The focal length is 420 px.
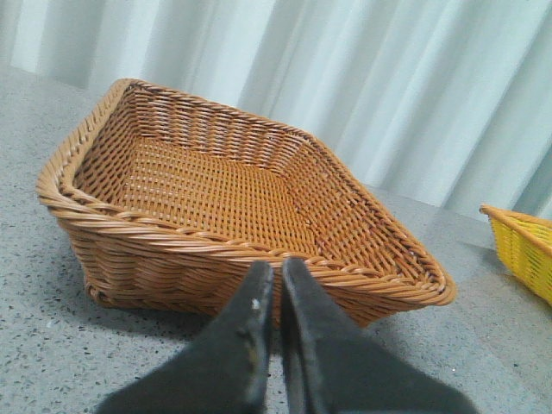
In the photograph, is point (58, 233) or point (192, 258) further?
point (58, 233)

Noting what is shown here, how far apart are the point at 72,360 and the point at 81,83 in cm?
52.8

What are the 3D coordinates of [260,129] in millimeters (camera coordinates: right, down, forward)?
(-19, -72, 506)

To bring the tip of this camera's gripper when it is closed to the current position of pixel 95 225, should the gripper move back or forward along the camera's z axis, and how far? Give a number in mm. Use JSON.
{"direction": "forward", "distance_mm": 61}

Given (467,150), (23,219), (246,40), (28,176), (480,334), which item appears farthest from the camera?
(467,150)

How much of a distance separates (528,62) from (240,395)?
2.614 ft

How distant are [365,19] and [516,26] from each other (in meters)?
0.250

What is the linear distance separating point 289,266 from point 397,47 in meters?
0.645

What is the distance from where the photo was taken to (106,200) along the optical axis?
0.924ft

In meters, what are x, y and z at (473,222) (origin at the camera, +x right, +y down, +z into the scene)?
(0.335, 0.055, 0.729)

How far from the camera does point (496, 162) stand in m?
0.758

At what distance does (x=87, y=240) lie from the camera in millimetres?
199

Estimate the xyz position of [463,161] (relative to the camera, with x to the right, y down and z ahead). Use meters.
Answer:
(0.323, -0.049, 0.739)

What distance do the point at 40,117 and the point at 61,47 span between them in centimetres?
22.7

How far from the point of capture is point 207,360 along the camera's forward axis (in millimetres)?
64

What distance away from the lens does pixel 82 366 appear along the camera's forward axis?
190mm

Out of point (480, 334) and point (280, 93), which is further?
point (280, 93)

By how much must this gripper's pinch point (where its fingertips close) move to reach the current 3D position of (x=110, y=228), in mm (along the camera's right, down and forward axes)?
(-69, -17, 63)

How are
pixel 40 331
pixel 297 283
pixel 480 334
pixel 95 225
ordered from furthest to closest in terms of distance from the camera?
pixel 480 334 > pixel 40 331 > pixel 95 225 > pixel 297 283

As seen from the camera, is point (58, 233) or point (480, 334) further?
point (480, 334)

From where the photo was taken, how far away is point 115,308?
229 mm

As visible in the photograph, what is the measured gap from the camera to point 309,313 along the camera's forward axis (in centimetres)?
8.2

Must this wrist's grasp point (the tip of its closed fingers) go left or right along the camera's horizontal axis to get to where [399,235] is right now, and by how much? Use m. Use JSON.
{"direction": "right", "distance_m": 0.089}

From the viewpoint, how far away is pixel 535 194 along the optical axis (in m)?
0.771

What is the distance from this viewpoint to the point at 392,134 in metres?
0.715

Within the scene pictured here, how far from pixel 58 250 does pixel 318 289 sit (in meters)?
0.213

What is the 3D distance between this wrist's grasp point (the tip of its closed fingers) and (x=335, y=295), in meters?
0.121
